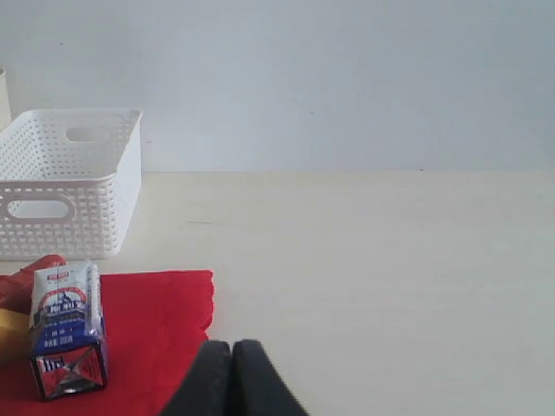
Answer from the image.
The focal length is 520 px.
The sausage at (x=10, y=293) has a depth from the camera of 16.8 inches.
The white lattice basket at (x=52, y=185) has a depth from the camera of 18.5 inches.
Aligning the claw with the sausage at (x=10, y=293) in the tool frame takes 6.9 inches left and 4.8 inches down.
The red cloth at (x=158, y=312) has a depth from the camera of 17.0 inches.
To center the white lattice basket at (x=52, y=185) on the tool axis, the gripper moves 6.1 inches left and 2.0 inches down.
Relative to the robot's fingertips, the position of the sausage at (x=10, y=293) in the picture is higher.
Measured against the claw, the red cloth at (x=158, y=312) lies left.
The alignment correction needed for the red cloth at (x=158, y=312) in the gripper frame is 2.2 inches left and 5.5 inches down.
